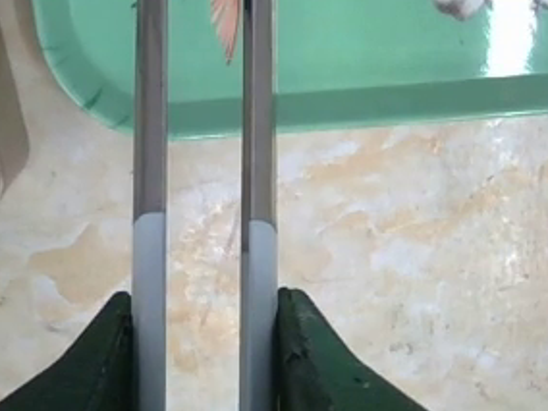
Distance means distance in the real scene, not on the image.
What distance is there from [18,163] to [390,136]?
0.452 feet

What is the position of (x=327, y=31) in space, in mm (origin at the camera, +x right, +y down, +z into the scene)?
(18, -62, 301)

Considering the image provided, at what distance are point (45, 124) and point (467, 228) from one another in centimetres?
16.7

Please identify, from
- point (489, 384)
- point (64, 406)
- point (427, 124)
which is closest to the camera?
point (64, 406)

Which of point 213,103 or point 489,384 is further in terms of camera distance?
point 489,384

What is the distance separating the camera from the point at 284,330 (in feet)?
0.416

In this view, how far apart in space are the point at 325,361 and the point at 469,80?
0.728 ft

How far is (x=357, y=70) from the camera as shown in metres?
0.306

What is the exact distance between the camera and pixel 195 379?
1.109 ft

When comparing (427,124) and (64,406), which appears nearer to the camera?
(64,406)

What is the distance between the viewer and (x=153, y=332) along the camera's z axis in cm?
11.8

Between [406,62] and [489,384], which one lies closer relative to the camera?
[406,62]

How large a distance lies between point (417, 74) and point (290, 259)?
8.5cm

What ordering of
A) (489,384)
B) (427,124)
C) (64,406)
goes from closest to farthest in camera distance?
1. (64,406)
2. (427,124)
3. (489,384)

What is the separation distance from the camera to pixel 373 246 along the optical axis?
1.084 feet

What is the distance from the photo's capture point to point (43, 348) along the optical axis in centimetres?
32.7

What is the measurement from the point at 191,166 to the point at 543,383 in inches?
6.80

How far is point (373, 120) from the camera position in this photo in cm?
29.9

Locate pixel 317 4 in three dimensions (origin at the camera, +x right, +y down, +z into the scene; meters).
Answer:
(0.015, -0.071, 0.298)

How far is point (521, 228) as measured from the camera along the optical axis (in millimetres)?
335

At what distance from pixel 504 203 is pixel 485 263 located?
0.083ft

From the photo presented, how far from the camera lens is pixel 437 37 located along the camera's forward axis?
0.306m

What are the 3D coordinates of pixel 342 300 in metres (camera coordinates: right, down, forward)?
(0.026, 0.038, 0.335)
